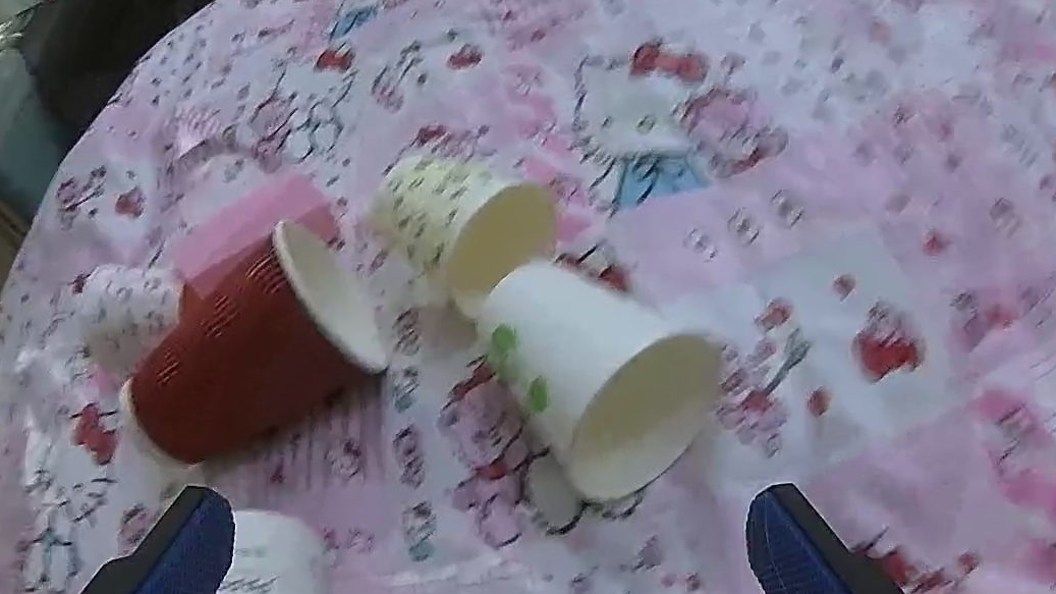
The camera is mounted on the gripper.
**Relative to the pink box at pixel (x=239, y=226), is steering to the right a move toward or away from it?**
away from

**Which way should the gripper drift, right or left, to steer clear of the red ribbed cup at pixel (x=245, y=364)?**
right

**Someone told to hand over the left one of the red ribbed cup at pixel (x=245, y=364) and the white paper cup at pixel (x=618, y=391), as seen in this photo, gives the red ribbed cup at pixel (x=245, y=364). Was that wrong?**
no

